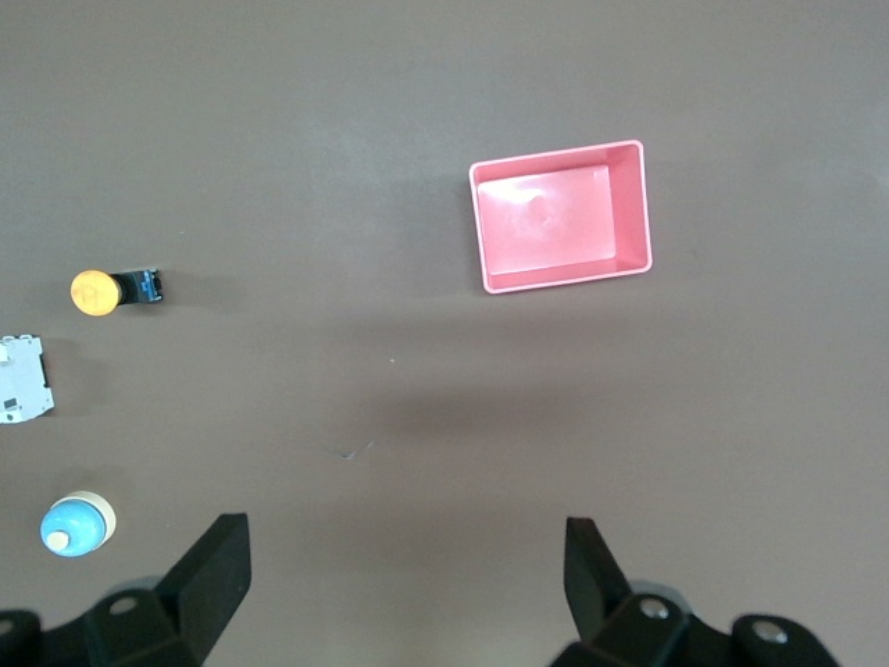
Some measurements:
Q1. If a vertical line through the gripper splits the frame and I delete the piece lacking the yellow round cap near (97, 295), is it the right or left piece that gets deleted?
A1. right

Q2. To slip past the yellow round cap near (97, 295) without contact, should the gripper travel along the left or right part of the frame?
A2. right

